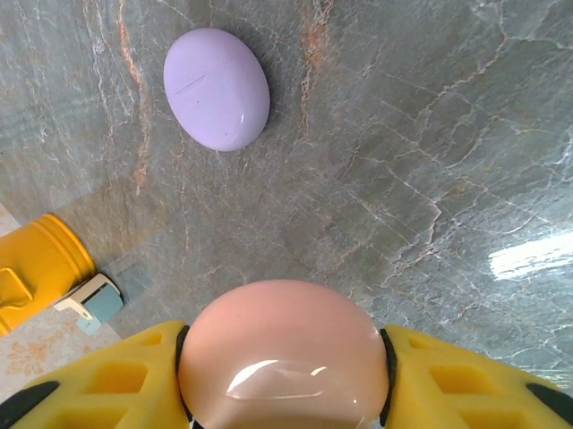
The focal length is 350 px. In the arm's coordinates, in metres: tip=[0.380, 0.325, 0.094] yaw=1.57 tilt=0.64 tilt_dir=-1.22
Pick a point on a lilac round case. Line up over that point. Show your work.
Lilac round case: at (216, 84)
Spot straight below the gripper: (395, 208)
Gap right in the picture ≈ -0.070 m
Gap up in the picture ≈ 0.043 m
Picture right, in the arm's axes = (cos(yaw), sin(yaw)) = (cos(1.57), sin(1.57)) = (0.001, 1.000)
Picture up, in the arm's axes = (-sin(yaw), cos(yaw)) = (-1.000, 0.001)
Move = gap right × picture right + gap up × picture up = -0.070 × (0.001, 1.000) + 0.043 × (-1.000, 0.001) = (-0.043, -0.070) m
Target = tip + move = (0.380, 0.325) + (-0.043, -0.070) = (0.337, 0.255) m
Distance to move = √((-0.043)² + (-0.070)²) = 0.082 m
Lined up before the move (within 0.02 m)? 0.082 ≥ 0.02, so no
